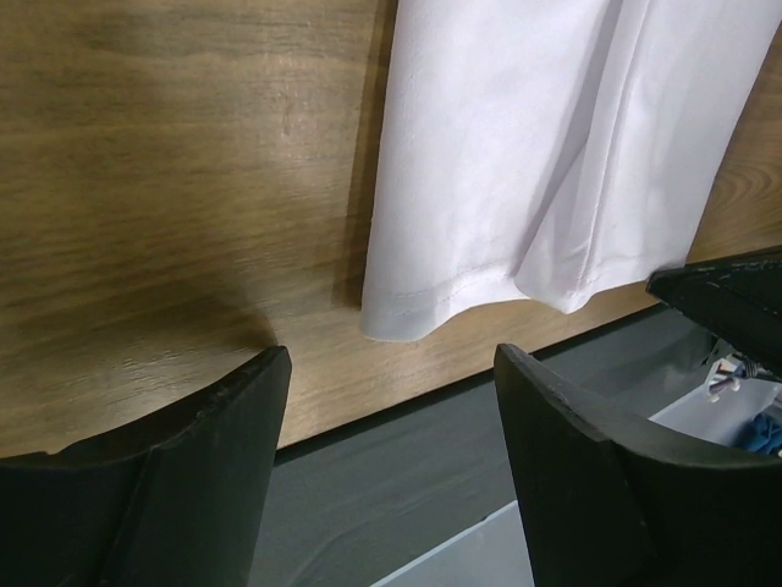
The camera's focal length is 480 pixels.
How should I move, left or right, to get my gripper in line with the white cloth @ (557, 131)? right
